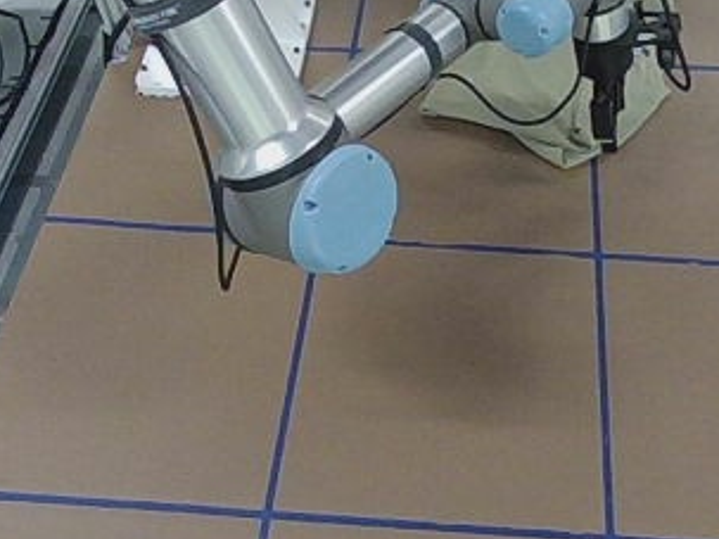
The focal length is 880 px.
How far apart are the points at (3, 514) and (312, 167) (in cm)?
61.9
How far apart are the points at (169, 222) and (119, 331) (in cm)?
18.6
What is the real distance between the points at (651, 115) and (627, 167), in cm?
12.4
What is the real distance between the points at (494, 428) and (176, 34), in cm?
62.3
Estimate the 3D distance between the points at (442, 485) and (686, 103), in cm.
75.5
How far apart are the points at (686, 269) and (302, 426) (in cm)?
57.0
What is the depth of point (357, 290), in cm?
120.6
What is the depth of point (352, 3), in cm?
155.7
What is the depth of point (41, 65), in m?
2.50
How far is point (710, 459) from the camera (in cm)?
106.6
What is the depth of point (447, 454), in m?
1.07
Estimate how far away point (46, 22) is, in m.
2.60
